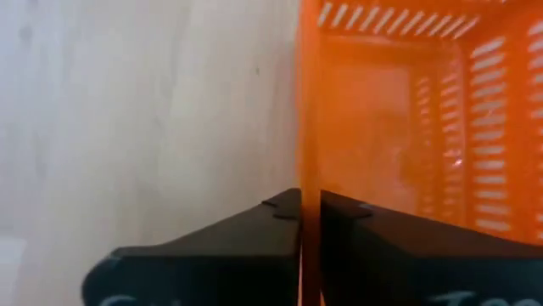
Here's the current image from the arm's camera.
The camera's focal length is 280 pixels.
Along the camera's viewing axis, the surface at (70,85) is 13.2 cm out.
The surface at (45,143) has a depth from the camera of 12.7 cm.
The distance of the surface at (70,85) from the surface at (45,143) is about 3.0 cm.
